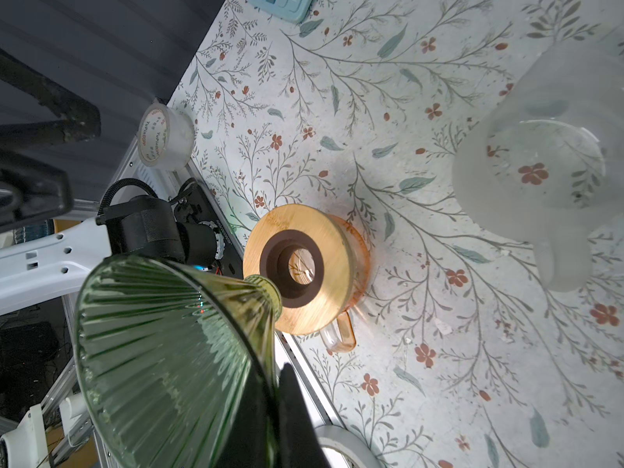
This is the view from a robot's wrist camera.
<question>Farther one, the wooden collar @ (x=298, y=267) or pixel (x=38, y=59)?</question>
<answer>Pixel (x=38, y=59)</answer>
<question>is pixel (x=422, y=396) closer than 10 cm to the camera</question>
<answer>No</answer>
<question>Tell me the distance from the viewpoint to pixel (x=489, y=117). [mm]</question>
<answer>About 247 mm</answer>
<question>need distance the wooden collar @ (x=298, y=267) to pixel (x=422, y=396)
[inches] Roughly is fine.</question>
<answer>About 6 in</answer>
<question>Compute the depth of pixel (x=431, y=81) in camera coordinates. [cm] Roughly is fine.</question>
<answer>About 27 cm</answer>
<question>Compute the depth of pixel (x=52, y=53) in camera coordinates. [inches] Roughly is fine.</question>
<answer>About 13 in</answer>
